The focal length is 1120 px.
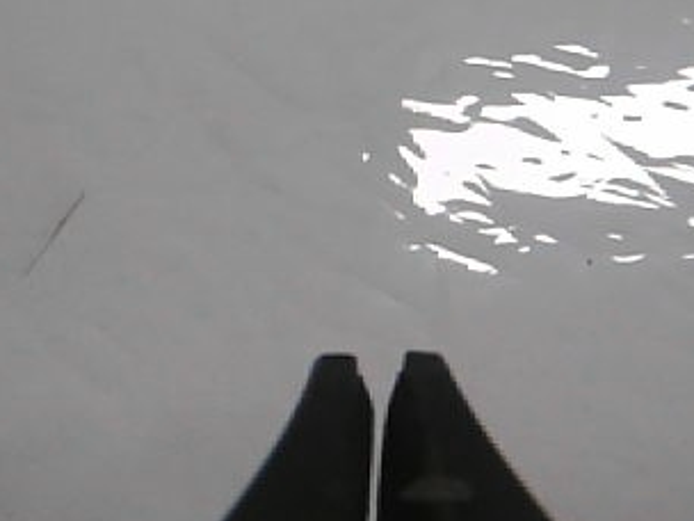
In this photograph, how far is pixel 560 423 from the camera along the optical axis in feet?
0.600

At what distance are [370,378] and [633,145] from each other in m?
0.108

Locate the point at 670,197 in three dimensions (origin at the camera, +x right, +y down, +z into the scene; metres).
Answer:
(0.056, -0.011, 0.195)

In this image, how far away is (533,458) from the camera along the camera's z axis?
7.14 inches

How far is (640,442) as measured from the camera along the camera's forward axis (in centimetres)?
18.1

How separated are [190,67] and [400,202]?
4.8 centimetres

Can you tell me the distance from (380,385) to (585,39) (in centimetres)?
12.1

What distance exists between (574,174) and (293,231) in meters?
0.051

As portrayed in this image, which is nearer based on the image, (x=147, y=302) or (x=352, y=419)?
(x=352, y=419)

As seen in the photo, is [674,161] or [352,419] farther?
[674,161]

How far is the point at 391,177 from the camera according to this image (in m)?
0.199

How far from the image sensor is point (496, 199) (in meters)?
0.197

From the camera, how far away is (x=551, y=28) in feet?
0.683

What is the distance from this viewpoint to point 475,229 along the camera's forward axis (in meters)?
0.195

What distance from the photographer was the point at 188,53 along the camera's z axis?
0.209 metres

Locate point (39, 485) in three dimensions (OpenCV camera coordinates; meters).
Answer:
(-0.048, 0.035, 0.185)

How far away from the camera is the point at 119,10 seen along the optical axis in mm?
213

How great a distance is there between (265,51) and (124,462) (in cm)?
7.7

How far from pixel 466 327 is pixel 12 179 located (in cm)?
8.5

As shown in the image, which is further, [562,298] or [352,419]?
[562,298]

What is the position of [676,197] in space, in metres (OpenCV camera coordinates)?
(0.058, -0.011, 0.195)
